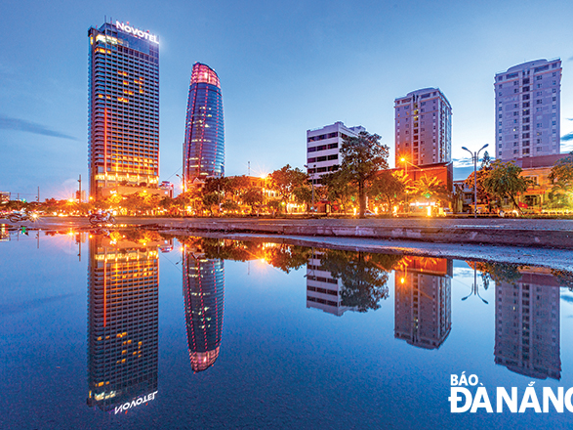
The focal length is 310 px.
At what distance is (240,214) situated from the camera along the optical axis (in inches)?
2738

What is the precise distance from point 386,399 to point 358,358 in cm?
77

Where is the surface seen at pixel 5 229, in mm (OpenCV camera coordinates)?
(-27561, 1402, 31911)

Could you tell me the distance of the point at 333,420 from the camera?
2.21m

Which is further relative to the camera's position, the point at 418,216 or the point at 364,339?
the point at 418,216

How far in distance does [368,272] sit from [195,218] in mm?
55577

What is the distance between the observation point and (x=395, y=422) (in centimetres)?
215

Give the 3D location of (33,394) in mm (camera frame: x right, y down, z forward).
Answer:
(-2085, 1482, 2673)

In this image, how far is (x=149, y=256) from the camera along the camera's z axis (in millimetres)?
10847

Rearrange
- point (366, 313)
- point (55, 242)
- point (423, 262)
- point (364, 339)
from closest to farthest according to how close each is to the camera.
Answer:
point (364, 339) < point (366, 313) < point (423, 262) < point (55, 242)

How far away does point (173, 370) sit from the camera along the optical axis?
301 centimetres

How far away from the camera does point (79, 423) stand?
2280 mm

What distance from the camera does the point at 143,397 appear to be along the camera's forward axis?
2660 millimetres

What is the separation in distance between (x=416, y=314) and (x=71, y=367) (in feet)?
14.1

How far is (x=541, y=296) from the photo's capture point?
5285 millimetres

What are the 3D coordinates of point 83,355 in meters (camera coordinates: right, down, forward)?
(-2.17, 1.51, 3.45)

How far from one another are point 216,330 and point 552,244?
41.4ft

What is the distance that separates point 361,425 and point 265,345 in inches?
64.9

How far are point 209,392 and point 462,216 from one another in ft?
130

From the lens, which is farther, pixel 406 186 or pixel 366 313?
pixel 406 186

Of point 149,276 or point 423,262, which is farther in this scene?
point 423,262

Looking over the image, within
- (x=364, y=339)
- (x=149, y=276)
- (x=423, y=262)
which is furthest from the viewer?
(x=423, y=262)

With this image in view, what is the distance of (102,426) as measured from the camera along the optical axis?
2.27m
